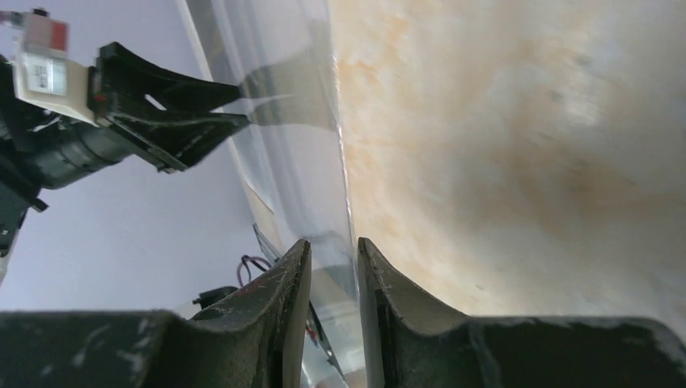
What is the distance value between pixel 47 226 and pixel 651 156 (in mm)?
882

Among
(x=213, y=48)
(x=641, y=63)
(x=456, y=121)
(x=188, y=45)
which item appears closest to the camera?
(x=641, y=63)

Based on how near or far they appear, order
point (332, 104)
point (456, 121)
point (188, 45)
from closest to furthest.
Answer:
1. point (456, 121)
2. point (332, 104)
3. point (188, 45)

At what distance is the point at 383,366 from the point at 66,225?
0.829 metres

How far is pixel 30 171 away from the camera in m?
0.323

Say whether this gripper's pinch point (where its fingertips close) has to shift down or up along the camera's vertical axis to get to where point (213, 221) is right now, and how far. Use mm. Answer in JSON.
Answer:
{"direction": "down", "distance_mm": 36}

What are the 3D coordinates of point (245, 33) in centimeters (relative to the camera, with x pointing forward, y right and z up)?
(31.7, -8.9, 14.9)

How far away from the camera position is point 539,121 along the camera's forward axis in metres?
0.093

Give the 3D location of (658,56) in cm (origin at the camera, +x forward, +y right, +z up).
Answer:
(6.7, 6.1, 2.7)

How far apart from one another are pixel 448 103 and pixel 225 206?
0.756 meters

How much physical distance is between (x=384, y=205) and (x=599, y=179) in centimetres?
11.6

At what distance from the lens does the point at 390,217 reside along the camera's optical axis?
0.192 m

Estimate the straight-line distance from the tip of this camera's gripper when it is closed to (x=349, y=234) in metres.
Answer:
0.115

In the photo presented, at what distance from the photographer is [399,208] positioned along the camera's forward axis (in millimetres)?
179

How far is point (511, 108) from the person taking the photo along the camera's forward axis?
0.327 feet

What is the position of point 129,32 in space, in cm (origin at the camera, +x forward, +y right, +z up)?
(67.4, -41.8, 31.9)

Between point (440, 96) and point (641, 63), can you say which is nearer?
point (641, 63)

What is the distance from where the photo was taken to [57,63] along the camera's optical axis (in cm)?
24.9

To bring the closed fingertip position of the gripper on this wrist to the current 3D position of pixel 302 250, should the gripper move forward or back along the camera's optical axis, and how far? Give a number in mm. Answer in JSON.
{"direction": "back", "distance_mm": 24}

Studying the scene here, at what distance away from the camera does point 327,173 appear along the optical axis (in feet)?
0.841

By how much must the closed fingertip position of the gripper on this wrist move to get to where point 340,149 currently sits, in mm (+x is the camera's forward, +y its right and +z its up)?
(71, 2, 50)

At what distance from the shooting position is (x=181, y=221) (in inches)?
30.47

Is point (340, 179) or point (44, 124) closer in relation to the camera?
point (340, 179)

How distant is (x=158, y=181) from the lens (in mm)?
741

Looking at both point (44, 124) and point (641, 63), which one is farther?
point (44, 124)

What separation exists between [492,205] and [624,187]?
1.67 inches

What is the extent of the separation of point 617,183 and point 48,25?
34.5 centimetres
